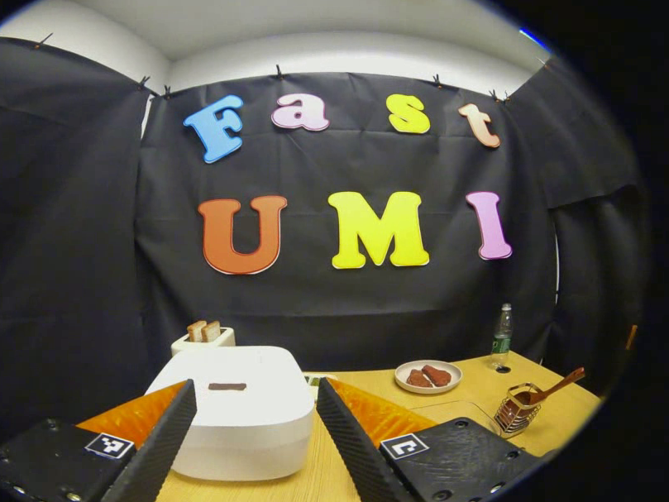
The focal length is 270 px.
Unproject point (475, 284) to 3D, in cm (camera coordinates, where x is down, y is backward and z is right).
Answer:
(12.8, -92.0, 55.7)

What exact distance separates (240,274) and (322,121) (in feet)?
2.546

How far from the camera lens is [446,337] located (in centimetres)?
90.8

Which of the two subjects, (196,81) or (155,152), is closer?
(155,152)

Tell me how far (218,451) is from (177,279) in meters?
0.770

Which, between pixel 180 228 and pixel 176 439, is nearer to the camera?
pixel 176 439

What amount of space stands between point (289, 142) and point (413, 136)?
0.516 m

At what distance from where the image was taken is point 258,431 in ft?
0.747

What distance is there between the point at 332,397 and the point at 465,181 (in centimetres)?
108.6

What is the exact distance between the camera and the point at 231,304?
0.839m

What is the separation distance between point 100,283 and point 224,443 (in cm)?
78.3

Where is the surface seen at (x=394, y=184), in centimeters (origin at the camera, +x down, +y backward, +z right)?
(-28.2, -96.6, 23.6)

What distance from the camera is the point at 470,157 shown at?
3.173 ft

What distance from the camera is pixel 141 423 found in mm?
66

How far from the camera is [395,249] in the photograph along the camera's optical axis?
93.7 cm

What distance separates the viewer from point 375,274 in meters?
0.919

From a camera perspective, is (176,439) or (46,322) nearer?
(176,439)

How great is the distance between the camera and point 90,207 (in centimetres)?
59.9

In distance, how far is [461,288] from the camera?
0.915m

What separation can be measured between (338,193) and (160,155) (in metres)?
0.770

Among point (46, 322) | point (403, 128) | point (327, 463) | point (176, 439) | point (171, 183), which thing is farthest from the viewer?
point (403, 128)

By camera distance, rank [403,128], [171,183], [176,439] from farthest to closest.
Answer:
[403,128] > [171,183] > [176,439]

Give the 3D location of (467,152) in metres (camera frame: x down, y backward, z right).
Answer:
(-0.477, -0.969, 0.605)
